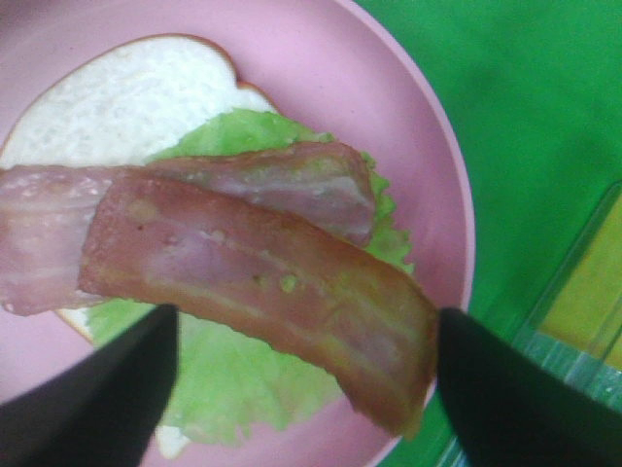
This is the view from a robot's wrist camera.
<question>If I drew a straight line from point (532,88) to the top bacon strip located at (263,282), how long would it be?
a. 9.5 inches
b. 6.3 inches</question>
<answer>b</answer>
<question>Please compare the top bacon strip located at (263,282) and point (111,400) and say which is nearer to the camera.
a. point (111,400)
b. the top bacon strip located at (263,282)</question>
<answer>a</answer>
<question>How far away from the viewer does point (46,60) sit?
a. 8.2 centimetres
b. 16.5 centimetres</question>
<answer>b</answer>
